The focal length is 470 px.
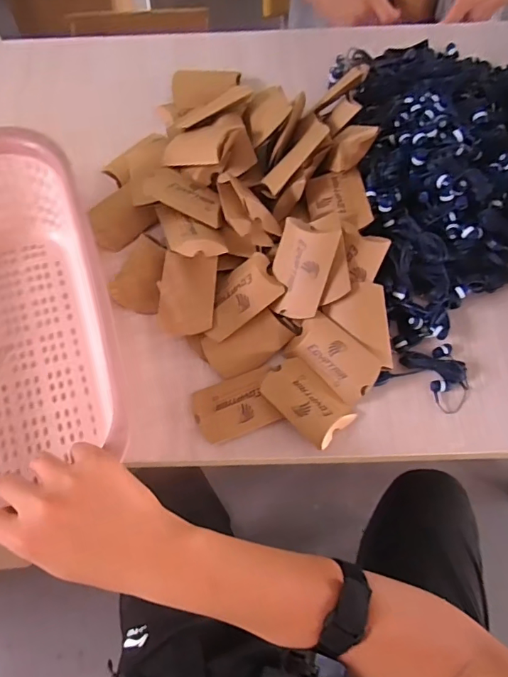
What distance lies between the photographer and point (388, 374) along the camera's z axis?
0.484 meters

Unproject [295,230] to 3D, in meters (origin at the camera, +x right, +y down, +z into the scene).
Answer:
(0.038, -0.097, 0.475)

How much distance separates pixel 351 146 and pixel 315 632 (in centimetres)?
43.8

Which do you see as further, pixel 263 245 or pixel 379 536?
pixel 379 536

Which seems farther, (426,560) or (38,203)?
(426,560)

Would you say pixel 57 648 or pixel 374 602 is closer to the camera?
pixel 374 602

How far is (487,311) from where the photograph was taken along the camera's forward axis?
51.1 cm

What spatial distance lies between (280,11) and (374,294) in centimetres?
74.3

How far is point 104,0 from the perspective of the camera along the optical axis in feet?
4.838

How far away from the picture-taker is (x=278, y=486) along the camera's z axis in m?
1.153

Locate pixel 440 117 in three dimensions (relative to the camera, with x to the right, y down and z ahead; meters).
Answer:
(0.177, -0.205, 0.511)

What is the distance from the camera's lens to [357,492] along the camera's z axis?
1116mm

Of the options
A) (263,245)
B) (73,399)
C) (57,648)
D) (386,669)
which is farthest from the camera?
(57,648)

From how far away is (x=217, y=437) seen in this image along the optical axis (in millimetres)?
443

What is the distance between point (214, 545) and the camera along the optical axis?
0.315 metres

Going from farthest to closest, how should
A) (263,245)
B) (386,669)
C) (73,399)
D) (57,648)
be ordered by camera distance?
(57,648), (263,245), (73,399), (386,669)

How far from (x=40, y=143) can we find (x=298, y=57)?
38.6cm

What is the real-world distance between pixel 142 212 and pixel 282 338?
216 millimetres

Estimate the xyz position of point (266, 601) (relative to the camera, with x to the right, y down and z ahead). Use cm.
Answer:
(0.8, 18.3, 30.4)

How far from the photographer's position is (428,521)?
1.947 ft

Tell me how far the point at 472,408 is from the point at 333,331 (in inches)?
6.15

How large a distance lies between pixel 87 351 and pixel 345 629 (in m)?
0.348

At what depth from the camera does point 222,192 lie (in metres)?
0.515
